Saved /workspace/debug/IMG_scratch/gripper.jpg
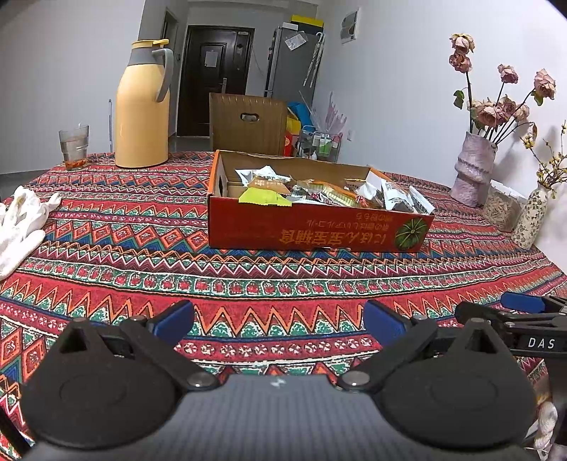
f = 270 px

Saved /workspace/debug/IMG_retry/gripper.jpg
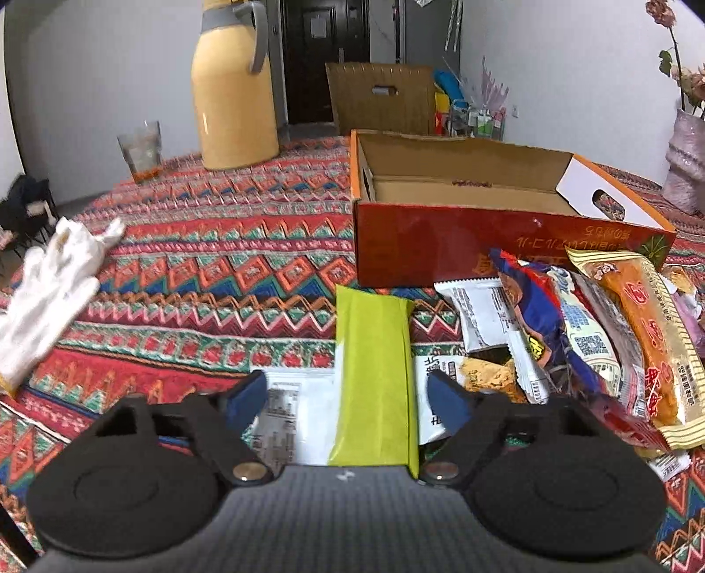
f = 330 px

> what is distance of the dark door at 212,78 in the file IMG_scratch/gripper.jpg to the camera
Around 4.02 m.
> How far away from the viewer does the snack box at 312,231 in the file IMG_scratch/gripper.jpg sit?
Around 0.33 m.
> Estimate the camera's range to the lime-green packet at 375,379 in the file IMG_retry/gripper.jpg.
Around 0.15 m.
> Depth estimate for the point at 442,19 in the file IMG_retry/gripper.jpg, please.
Around 2.04 m.
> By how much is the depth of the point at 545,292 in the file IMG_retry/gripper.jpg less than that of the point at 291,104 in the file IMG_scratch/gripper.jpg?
2.51 m.
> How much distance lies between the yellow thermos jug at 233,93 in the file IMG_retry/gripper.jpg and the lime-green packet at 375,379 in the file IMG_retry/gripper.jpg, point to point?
Around 0.48 m.
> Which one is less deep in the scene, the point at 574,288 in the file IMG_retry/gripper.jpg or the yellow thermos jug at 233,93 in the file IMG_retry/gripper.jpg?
The point at 574,288 in the file IMG_retry/gripper.jpg.
